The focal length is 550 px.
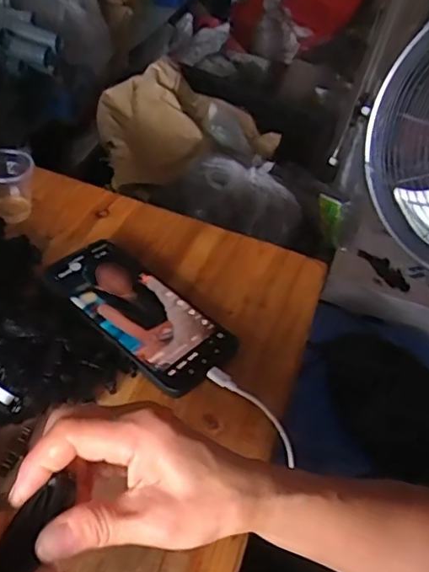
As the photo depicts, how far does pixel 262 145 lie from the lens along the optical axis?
1248mm

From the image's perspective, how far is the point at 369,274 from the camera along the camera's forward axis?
3.028 feet

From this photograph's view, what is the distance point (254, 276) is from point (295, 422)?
27.4 cm

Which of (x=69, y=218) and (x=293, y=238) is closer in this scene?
(x=69, y=218)

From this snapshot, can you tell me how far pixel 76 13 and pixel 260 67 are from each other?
4.261 ft

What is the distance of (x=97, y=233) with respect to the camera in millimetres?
523

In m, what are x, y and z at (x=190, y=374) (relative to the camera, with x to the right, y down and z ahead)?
(-0.018, 0.067, 0.406)

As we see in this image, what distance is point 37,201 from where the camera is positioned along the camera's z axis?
0.554 m

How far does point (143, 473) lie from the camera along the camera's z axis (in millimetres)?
251

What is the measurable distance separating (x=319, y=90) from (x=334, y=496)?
2.038m

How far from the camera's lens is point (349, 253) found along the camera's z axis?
931mm

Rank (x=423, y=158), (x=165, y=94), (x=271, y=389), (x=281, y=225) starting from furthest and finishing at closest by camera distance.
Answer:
(x=165, y=94) > (x=423, y=158) > (x=281, y=225) > (x=271, y=389)

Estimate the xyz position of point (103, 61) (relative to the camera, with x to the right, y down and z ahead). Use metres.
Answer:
(-0.271, -0.541, 1.366)

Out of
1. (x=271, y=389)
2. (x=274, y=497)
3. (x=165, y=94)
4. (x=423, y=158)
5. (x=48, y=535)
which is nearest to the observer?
(x=48, y=535)

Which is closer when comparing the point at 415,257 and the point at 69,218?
the point at 69,218

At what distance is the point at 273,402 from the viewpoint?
0.404 metres

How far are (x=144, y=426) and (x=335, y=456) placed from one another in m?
0.513

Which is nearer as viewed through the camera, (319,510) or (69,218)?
(319,510)

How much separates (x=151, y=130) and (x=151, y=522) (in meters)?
1.014

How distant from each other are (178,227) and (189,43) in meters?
1.725

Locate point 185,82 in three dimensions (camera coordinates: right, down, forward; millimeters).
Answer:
(-67, -470, 1307)

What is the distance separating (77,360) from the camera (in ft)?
1.308

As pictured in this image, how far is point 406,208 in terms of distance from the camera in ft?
3.140
